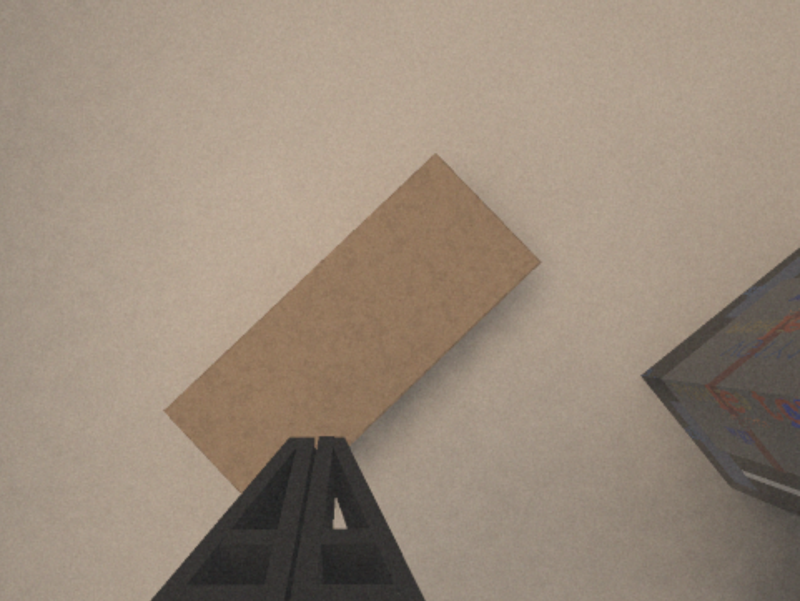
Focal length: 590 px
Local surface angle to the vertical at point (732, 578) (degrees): 90°
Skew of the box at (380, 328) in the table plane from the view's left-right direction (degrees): 44°
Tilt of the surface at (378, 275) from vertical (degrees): 90°
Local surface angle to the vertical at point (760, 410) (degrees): 0°
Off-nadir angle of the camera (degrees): 4°
